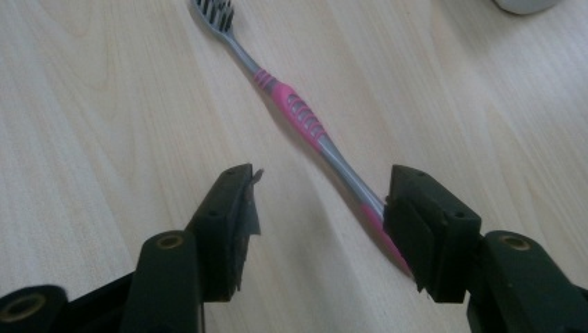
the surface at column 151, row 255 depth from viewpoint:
6 cm.
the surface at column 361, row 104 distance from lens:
17 cm.
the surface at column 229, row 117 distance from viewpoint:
15 cm.
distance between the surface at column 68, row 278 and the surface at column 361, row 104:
16 cm.
